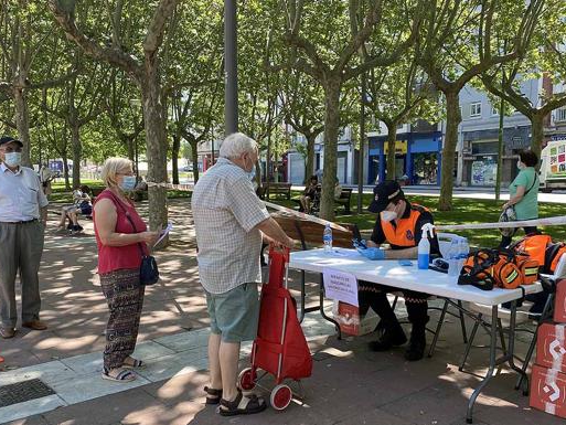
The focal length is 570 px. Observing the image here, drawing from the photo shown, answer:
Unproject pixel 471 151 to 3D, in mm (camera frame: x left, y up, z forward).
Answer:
(-14116, 4540, 42719)

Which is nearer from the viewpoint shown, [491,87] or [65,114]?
[491,87]

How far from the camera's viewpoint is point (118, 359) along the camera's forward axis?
4.26 metres

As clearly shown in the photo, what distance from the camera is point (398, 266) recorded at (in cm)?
447

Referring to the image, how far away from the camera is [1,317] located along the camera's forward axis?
5.29 metres

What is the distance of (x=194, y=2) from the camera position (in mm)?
18101

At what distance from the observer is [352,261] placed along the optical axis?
4814 millimetres

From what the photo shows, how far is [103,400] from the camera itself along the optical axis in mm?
3878

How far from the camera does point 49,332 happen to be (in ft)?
17.9

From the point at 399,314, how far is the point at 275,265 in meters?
2.77

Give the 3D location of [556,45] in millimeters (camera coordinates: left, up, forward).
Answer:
(-10582, 6443, 22109)

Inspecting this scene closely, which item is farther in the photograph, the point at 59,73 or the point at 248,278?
the point at 59,73

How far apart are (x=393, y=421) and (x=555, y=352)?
111cm

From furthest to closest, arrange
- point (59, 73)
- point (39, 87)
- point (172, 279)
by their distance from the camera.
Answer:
point (59, 73) > point (39, 87) > point (172, 279)

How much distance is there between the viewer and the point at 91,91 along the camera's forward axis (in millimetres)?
25987

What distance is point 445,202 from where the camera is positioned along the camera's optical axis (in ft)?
58.0

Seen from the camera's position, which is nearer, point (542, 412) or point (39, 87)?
point (542, 412)

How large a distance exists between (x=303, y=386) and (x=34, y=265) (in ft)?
9.69

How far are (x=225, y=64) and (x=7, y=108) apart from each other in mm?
27683

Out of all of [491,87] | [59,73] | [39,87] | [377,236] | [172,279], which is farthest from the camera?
[59,73]

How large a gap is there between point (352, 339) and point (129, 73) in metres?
6.88

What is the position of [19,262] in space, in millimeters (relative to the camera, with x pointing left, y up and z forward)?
(2504, -472, 5385)

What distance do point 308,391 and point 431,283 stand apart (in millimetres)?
1156
